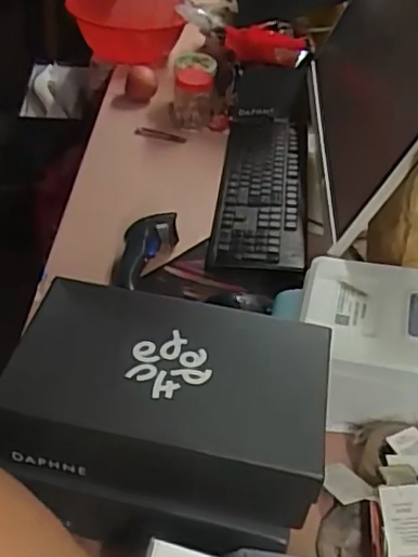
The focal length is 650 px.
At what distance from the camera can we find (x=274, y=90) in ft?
4.009

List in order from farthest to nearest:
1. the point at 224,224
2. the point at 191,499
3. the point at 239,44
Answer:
the point at 239,44 > the point at 224,224 > the point at 191,499

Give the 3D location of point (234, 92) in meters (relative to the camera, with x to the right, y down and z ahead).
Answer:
(0.048, -0.351, 1.218)

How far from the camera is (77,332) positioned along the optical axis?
63.8cm

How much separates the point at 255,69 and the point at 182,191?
0.271 m

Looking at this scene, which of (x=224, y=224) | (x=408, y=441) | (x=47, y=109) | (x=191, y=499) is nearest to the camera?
(x=191, y=499)

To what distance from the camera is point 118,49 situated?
1323mm

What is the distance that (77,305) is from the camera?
0.665 meters

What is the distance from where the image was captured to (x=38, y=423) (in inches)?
22.14

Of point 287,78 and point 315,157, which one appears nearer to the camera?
point 315,157

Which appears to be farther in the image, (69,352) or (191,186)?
(191,186)

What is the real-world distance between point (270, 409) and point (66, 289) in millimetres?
251

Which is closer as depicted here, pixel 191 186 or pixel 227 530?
pixel 227 530

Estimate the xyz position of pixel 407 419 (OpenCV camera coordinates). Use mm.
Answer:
(229, 162, 766)

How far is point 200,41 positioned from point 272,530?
40.47 inches

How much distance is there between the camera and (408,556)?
0.620 metres

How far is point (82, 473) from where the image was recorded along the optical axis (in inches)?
23.95

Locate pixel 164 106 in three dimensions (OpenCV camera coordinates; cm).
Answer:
(-9.1, -35.0, 130.8)

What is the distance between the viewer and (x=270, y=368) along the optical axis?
619mm

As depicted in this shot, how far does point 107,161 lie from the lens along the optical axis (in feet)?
4.396

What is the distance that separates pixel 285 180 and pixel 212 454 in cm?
68.3

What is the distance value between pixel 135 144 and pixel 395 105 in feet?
1.797

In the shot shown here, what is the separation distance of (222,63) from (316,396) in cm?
80.7
